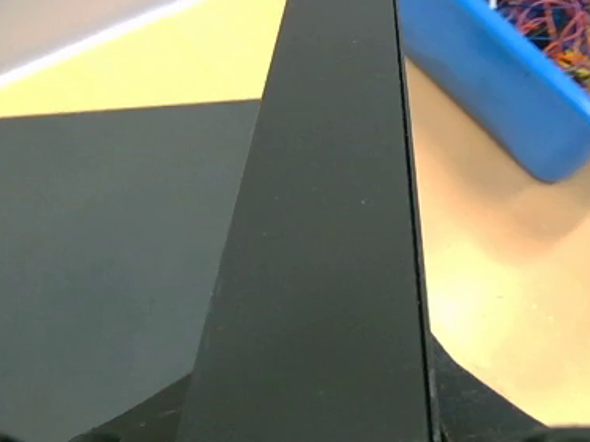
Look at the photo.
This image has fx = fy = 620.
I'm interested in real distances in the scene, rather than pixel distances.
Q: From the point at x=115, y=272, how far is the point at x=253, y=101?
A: Estimated: 6.8 in.
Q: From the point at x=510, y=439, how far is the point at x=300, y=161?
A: Estimated: 2.3 in.
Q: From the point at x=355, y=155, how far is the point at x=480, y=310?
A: Estimated: 15.8 in.
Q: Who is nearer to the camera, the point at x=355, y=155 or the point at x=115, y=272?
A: Should be the point at x=355, y=155.
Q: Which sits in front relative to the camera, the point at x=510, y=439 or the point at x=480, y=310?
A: Going with the point at x=510, y=439.
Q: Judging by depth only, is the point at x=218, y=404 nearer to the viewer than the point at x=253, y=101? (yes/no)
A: Yes
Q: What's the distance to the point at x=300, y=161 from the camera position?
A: It's roughly 4.3 in from the lens.
